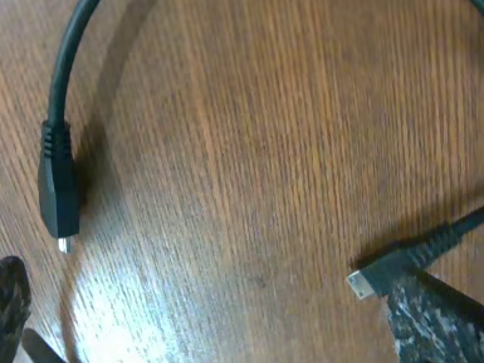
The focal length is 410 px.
Query: how much left or right till im lined up with the plug located at <58, 187>
Result: 58 mm to the left
Query: how much further forward from the fingertips to the plug located at <58, 187>
Result: around 57 mm
